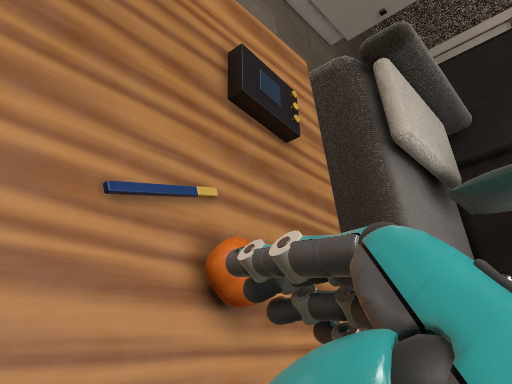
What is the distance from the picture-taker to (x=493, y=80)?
2400 millimetres

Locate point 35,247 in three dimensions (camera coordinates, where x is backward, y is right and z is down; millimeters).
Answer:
(-376, -197, 49)

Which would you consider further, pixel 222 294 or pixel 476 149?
pixel 476 149

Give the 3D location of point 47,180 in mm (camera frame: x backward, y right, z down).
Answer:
(-406, -201, -11)

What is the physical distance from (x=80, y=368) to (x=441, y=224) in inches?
76.07

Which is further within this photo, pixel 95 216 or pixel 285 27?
pixel 285 27

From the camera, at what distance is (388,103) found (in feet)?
5.461

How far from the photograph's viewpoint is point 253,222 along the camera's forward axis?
2.134ft

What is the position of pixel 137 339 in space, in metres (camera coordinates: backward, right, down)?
(-0.426, -0.120, 0.149)

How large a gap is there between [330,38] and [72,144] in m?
2.576

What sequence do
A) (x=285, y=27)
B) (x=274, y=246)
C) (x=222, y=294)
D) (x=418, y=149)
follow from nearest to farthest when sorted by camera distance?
(x=274, y=246), (x=222, y=294), (x=418, y=149), (x=285, y=27)

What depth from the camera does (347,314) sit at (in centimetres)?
12.2

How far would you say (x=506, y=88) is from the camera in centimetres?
234.7

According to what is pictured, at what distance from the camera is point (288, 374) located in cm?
6.1

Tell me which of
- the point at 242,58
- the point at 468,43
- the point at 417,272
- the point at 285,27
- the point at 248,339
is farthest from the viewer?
the point at 468,43

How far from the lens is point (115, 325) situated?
0.412 meters

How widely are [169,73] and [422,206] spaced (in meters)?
1.512

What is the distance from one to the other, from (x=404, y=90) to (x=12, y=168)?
166.1cm

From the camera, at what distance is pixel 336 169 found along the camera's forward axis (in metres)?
1.718

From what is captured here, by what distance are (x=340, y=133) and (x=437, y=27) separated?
245.0 cm

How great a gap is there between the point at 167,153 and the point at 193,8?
31.4 centimetres

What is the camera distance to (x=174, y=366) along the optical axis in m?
0.450

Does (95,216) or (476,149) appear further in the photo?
(476,149)
